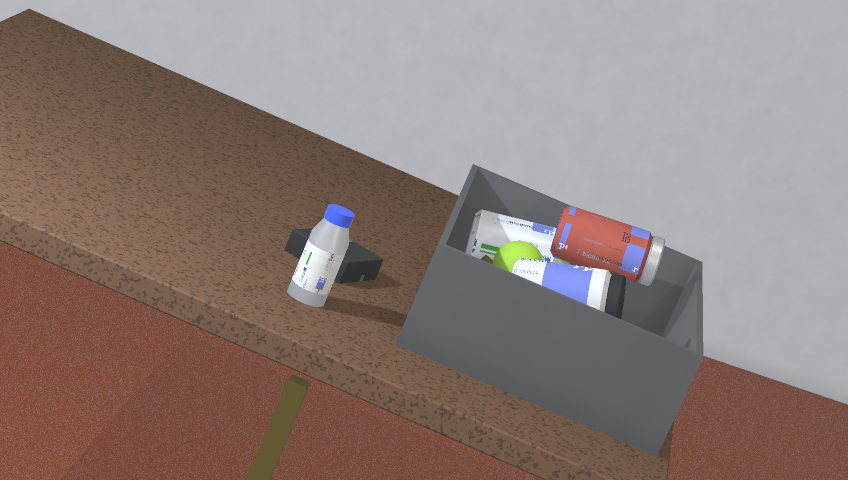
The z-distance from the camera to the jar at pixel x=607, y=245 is 9.0 feet.
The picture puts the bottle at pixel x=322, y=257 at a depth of 8.2 feet.
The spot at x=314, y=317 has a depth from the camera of 8.2 feet.
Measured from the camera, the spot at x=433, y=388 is 8.0 feet away.
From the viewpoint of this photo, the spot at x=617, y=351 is 8.2 feet away.
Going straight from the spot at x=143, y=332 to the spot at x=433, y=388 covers 8.7 feet.
